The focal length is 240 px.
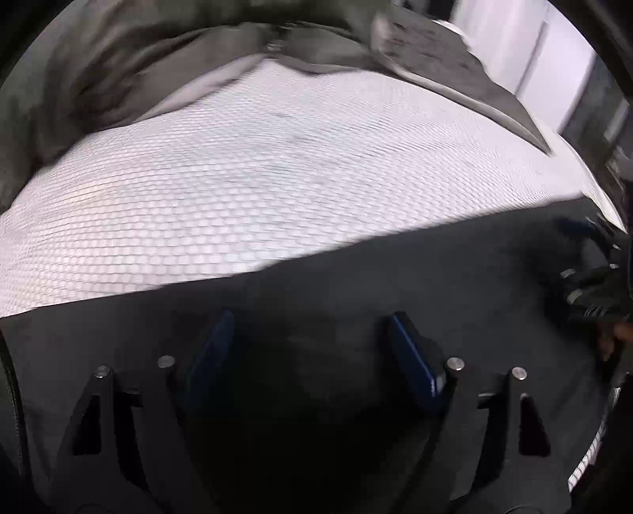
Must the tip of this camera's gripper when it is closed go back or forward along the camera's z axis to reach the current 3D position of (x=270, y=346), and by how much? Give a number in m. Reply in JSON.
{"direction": "back", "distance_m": 0.026}

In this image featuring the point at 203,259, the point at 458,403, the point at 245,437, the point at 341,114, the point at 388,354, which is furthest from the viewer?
the point at 341,114

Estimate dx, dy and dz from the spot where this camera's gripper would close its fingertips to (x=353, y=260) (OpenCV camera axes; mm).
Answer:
(23, -29, 1)

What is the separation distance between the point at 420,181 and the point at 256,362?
0.179 m

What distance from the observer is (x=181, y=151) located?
0.627ft

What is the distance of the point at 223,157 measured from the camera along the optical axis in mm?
186

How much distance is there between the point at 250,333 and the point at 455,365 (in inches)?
3.48

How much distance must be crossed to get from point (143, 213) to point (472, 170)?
301 mm

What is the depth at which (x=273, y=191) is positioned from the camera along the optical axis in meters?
0.165

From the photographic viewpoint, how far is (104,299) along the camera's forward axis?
107 mm

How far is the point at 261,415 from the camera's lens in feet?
0.282

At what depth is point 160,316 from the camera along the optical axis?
10.8 centimetres

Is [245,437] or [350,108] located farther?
[350,108]

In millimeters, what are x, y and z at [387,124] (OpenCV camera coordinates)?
(85, -139, 234)

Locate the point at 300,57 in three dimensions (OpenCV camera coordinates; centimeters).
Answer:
(-1.7, -29.9, 29.1)

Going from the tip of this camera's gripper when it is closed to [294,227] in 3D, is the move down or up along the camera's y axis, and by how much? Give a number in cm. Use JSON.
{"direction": "up", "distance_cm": 4.9}

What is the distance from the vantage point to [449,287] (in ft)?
0.397

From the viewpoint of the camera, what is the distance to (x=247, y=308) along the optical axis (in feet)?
0.374

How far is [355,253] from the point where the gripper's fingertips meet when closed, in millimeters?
42

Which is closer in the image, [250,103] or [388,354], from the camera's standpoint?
[388,354]

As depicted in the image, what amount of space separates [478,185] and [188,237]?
0.821 ft

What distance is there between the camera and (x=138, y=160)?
0.183 m

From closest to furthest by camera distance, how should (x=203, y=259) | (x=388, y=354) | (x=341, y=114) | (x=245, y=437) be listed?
(x=245, y=437) → (x=388, y=354) → (x=203, y=259) → (x=341, y=114)

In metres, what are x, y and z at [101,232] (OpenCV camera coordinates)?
(-0.159, -0.014, 0.133)

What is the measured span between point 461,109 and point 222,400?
0.483 m

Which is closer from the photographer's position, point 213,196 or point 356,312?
point 356,312

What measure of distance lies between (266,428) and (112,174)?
246 mm
